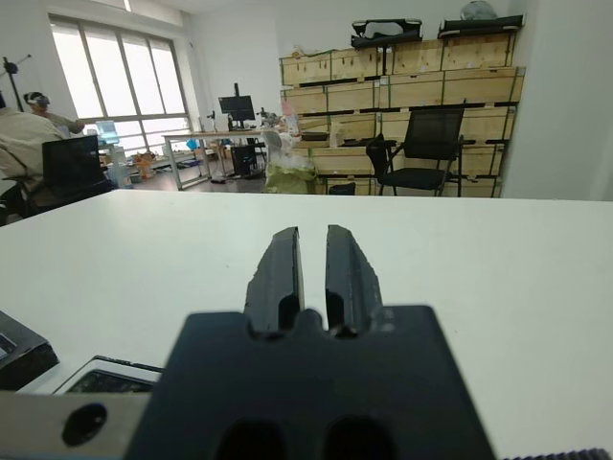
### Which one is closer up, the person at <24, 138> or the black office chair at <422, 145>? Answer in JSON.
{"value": "person"}

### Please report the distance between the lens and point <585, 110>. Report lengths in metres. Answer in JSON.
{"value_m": 1.883}

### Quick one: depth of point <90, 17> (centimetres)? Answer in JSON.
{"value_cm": 350.7}

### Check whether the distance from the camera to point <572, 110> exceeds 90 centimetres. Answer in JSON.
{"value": true}

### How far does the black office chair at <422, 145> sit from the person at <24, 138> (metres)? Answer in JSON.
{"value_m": 2.916}

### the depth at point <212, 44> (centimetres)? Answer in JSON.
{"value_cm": 420.1}

